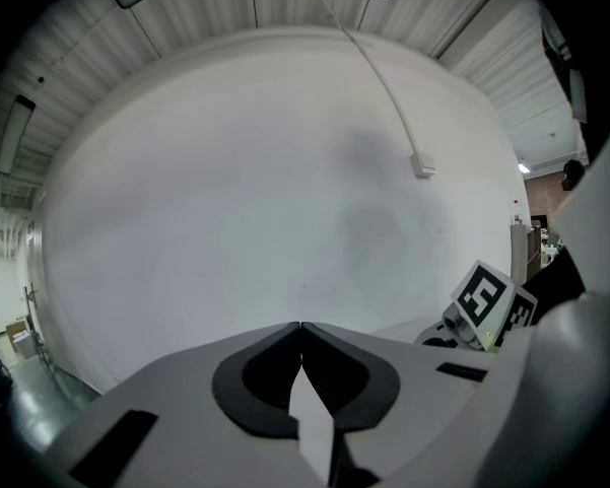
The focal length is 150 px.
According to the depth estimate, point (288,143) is 410 millimetres from the camera.
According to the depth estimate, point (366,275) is 423 millimetres from the camera.
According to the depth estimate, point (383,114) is 433 millimetres from the camera.
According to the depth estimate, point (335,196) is 418 millimetres from the camera.
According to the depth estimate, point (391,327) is 428 millimetres from the camera.
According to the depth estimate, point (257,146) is 403 millimetres from the camera.
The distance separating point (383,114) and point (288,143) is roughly 385 millimetres.
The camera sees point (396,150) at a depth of 434 millimetres.
